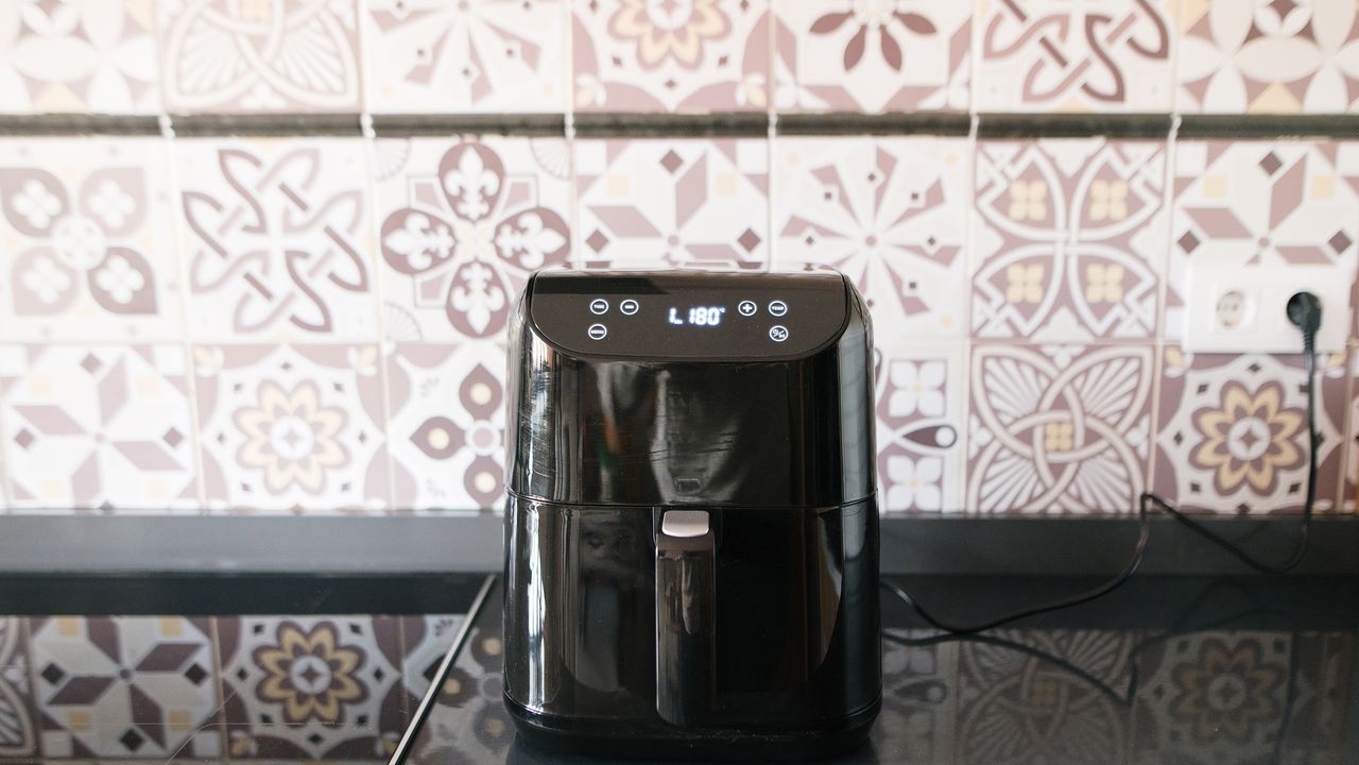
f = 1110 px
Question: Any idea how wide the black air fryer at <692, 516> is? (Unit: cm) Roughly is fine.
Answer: Around 24 centimeters, I'd say.

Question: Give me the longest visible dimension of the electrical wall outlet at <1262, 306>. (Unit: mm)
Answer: About 152 millimeters, I think.

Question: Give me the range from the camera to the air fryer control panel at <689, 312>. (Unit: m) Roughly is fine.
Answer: About 0.73 meters from the camera.

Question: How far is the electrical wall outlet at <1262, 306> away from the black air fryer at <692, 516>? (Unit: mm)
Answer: The distance is about 630 millimeters.

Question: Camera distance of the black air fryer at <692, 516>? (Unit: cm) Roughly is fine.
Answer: Depth: 72 centimeters.

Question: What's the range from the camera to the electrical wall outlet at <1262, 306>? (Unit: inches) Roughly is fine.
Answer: Approximately 40 inches.

